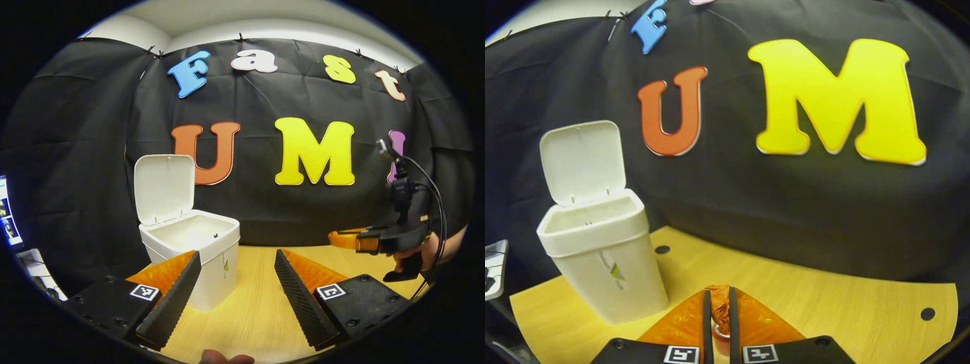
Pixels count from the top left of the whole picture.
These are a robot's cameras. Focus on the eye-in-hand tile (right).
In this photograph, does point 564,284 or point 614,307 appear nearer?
point 614,307

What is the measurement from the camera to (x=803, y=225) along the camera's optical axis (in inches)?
17.51

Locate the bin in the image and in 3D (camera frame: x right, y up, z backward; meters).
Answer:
[601, 270], at (-0.208, -0.160, -0.260)

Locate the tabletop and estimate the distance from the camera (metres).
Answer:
[835,308], 0.329 metres

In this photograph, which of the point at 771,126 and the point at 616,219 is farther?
the point at 771,126

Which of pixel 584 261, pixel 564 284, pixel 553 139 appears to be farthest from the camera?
pixel 564 284

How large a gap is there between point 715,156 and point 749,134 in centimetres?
11.2

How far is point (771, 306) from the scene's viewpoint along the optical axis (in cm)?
37.2

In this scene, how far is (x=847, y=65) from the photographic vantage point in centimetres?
27.6

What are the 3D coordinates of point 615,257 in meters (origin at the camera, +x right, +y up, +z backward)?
(-0.181, -0.136, -0.273)

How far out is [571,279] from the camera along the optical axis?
0.746ft

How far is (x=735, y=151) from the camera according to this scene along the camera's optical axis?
47.5 centimetres

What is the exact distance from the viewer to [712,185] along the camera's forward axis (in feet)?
1.780

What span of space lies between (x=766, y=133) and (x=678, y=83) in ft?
0.967

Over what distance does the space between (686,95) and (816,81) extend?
0.325 meters

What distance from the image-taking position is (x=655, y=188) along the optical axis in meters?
0.662

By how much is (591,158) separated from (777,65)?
47.8cm

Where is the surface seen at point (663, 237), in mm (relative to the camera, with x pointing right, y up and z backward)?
(-236, -229, -701)

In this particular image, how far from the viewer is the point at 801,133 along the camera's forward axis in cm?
37.8
